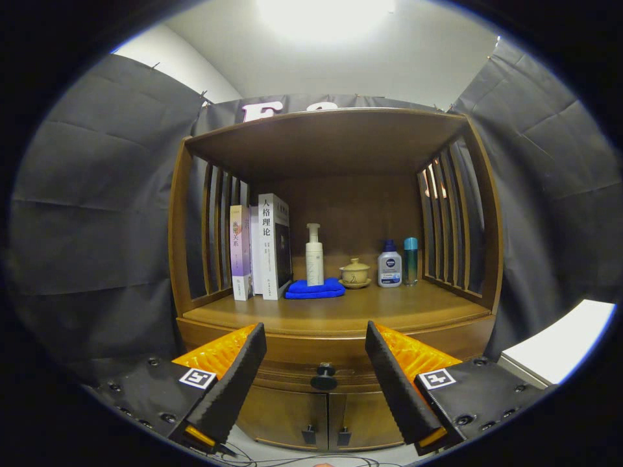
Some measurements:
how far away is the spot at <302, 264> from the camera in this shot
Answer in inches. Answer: 24.5 inches
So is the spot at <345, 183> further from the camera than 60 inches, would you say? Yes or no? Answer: no
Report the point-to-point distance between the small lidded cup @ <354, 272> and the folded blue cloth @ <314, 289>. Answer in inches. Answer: 4.7 inches
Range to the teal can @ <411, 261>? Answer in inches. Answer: 19.6 inches
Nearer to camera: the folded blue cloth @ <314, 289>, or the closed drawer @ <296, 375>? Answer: the closed drawer
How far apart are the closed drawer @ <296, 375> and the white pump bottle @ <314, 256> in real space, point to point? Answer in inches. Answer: 12.7 inches
